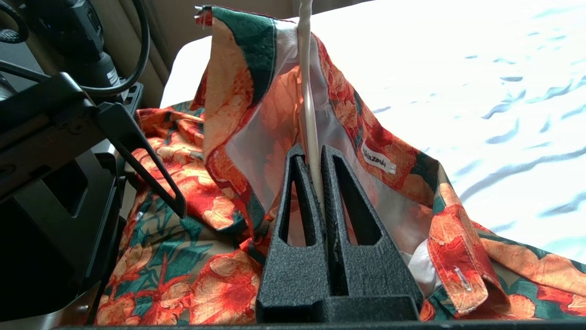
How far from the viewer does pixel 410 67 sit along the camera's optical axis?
0.568m

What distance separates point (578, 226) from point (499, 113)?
19.9 cm

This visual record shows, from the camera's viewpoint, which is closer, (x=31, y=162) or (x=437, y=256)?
(x=31, y=162)

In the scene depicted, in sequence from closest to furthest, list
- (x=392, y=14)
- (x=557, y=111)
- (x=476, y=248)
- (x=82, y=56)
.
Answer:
(x=476, y=248) → (x=557, y=111) → (x=82, y=56) → (x=392, y=14)

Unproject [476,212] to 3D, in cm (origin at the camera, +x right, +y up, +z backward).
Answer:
(20.3, -5.2, -32.1)

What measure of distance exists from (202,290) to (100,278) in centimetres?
18.7

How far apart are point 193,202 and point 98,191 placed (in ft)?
0.556

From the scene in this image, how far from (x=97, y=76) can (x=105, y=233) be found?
13.00 inches

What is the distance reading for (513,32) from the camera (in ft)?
1.994

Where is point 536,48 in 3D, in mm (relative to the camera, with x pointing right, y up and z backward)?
(464, 221, -552)

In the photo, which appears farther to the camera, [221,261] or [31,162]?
[221,261]

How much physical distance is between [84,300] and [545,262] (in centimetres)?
48.8

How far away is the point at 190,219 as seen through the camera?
1.158 ft

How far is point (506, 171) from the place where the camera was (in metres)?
0.354

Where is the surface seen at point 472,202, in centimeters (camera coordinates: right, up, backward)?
(20.5, -4.3, -33.2)

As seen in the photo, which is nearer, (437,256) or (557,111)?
(437,256)

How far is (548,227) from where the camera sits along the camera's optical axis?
294 mm

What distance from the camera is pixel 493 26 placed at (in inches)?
25.07

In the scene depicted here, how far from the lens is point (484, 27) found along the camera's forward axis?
0.640m

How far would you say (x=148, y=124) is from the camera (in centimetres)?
52.8

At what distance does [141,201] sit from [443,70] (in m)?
0.560

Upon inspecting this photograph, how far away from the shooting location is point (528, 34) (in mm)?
593

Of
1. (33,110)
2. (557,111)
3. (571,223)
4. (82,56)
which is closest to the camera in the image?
(33,110)
